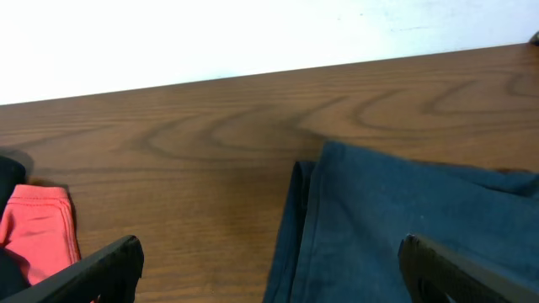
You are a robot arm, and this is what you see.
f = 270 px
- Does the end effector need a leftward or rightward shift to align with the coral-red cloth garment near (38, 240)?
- left
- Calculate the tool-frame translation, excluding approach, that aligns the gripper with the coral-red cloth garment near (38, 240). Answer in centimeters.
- 24.7 cm left / 13.8 cm down
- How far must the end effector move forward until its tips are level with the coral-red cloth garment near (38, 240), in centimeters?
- 14.5 cm
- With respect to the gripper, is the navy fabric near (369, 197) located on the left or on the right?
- right
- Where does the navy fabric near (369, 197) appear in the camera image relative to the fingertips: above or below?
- above
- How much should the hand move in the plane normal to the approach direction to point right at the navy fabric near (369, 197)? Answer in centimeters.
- 11.3 cm right / 11.4 cm down
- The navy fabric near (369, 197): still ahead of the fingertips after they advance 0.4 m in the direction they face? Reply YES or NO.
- NO
